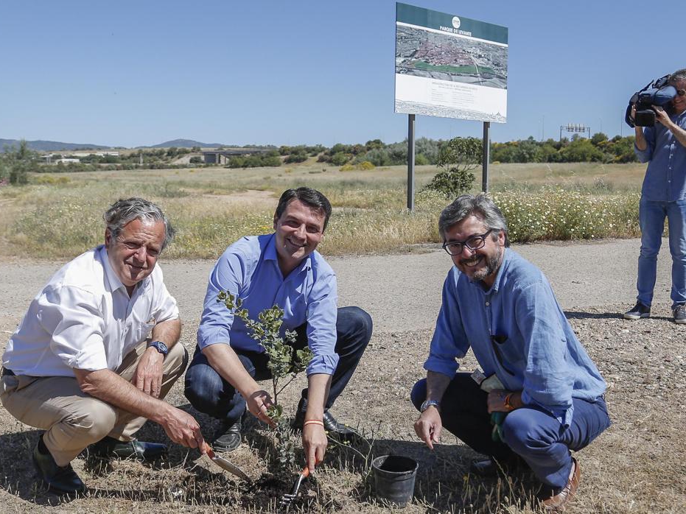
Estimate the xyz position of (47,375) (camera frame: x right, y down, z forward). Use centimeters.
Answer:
(-140, 56, 337)

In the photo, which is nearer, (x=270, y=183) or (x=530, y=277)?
(x=530, y=277)

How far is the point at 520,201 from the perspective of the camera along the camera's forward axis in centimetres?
1298

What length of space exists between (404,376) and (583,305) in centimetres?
296

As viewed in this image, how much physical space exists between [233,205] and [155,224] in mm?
18463

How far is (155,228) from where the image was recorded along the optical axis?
332 centimetres

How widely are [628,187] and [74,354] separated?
32.8 metres

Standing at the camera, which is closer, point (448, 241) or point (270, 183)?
point (448, 241)

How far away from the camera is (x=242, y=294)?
12.3 feet

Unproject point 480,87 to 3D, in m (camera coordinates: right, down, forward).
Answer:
(2.98, -3.67, 15.67)

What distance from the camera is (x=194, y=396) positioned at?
3.69m

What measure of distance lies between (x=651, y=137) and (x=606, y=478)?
3870 millimetres

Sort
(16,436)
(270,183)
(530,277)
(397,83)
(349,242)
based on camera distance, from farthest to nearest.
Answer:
(270,183), (397,83), (349,242), (16,436), (530,277)

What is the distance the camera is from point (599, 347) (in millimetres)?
5712

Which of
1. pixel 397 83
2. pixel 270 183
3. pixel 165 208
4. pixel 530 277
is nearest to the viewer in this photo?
pixel 530 277

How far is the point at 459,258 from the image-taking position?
3139 mm

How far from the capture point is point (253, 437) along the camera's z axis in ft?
13.8

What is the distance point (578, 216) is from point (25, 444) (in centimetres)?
1037

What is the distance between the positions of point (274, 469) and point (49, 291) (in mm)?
1464

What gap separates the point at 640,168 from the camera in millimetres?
47932

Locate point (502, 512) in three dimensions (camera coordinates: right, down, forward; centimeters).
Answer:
(71, 113, 320)

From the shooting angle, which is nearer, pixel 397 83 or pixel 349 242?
pixel 349 242

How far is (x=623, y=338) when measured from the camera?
596 cm
